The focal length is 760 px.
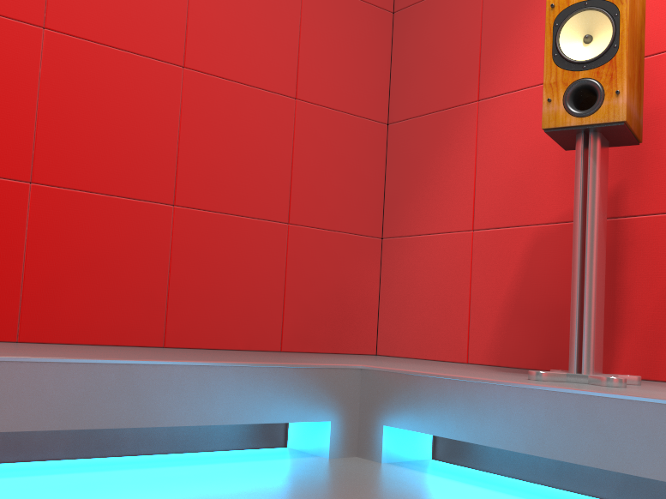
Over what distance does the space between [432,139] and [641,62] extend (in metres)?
1.13

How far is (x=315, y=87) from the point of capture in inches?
122

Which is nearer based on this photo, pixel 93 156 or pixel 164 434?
pixel 164 434

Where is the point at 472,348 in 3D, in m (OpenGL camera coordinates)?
(0.52, -0.37, -2.84)

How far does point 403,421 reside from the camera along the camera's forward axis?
197 centimetres

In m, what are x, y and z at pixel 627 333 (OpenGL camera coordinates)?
(0.90, -0.26, -2.38)

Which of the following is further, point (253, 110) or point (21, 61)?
point (253, 110)

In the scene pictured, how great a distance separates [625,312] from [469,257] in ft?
2.16

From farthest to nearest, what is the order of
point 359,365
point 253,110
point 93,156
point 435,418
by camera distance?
point 253,110, point 93,156, point 359,365, point 435,418

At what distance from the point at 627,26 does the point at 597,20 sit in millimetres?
79

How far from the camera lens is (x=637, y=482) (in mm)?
1685

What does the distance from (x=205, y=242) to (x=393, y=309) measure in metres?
0.89

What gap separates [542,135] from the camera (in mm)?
2708

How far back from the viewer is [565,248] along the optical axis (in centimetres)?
258

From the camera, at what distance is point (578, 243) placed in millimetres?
1957

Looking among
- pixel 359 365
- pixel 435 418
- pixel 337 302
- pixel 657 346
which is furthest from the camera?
pixel 337 302

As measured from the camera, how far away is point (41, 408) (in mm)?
1555

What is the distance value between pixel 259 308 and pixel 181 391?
3.66 feet

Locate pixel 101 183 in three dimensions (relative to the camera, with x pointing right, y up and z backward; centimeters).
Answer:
(-77, 22, -250)

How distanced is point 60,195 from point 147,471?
1.08 meters

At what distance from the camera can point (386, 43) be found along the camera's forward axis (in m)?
3.36

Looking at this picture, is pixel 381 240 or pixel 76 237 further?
pixel 381 240

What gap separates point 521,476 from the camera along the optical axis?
191 centimetres
